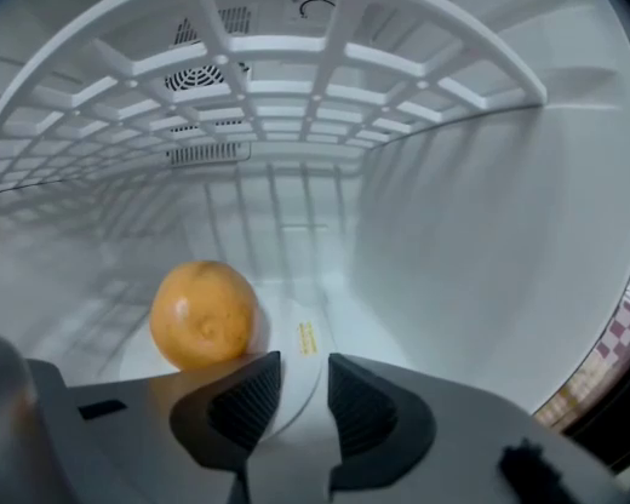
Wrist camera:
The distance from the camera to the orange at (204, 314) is 8.0 cm.
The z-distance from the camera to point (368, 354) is 12.9 cm.
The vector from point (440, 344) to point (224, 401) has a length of 11.3 cm.
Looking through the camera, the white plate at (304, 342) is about 14.3 cm away.
